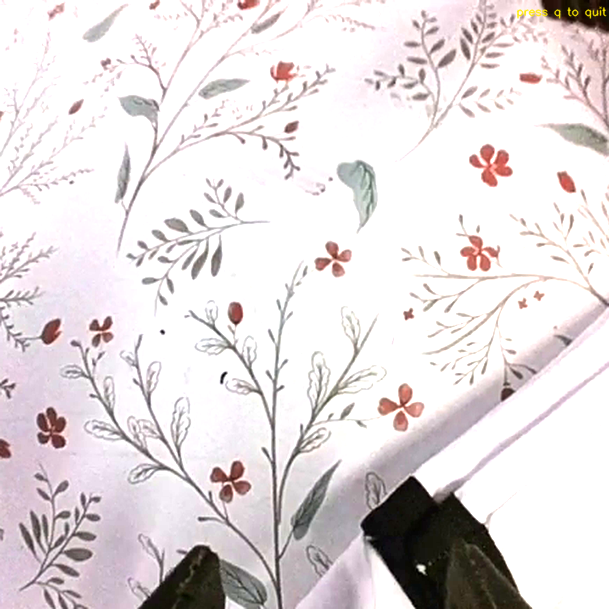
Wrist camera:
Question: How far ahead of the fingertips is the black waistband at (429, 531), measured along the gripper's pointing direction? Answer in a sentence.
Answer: The black waistband at (429, 531) lies ahead of the gripper tips, along the gripper axis, by 0.02 meters.

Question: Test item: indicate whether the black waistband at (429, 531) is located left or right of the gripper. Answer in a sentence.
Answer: Relative to the end effector, the black waistband at (429, 531) falls on the right.

